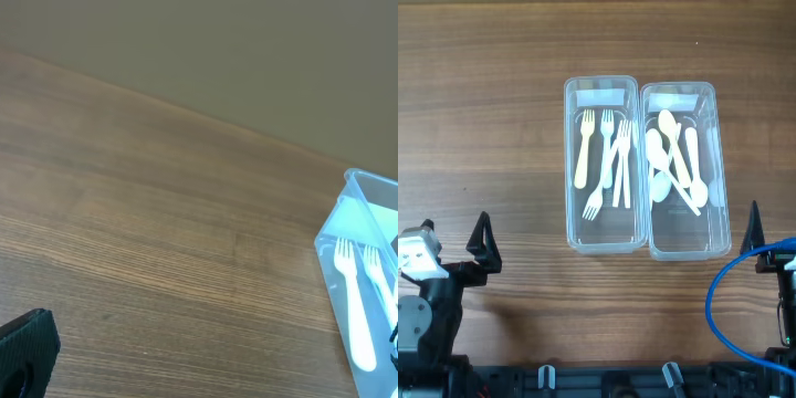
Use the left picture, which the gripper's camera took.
- Work out how far left or right the fork container at x=345, y=216 is from the claw. [millimetres]
- Right by 124 mm.
- What is the remaining forward travel for the fingers to reach the fork container at x=345, y=216? [millimetres]
- ~267 mm.
